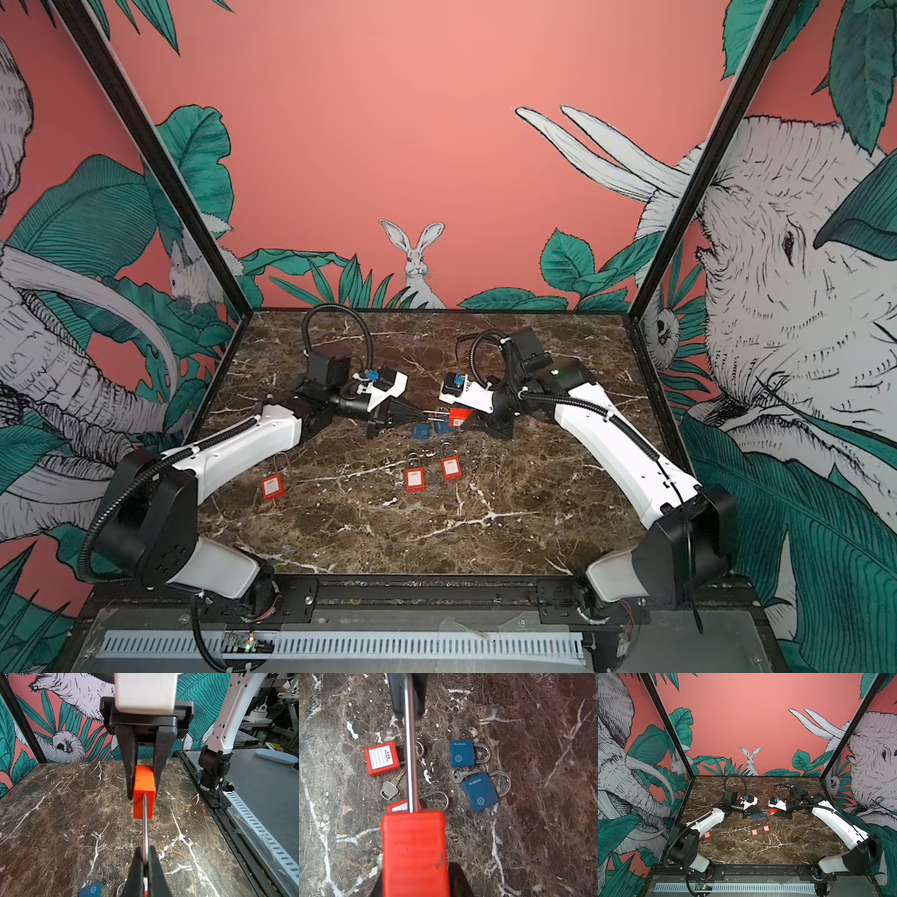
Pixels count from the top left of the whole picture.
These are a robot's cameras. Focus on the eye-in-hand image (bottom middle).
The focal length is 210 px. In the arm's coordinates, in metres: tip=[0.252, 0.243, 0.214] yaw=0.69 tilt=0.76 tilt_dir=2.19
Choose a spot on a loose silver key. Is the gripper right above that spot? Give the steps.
Loose silver key: at (389, 789)
Going straight down, the gripper lands at: (416, 874)
Error right in the image: about -0.025 m
Error up in the image: about 0.064 m
Image right, in the arm's axes = (cos(yaw), sin(yaw)) = (cos(0.69), sin(0.69)) = (0.771, 0.637)
Image up, in the arm's axes = (-sin(yaw), cos(yaw)) = (-0.637, 0.771)
Move = error right * image right + error up * image up = -0.025 * (0.771, 0.637) + 0.064 * (-0.637, 0.771) = (-0.060, 0.033) m
Goal = tip + move = (0.252, 0.243) + (-0.060, 0.033) = (0.192, 0.276) m
Distance to move = sqrt((-0.060)^2 + 0.033^2) = 0.068 m
Lined up (within 0.02 m)? 0.068 >= 0.02, so no
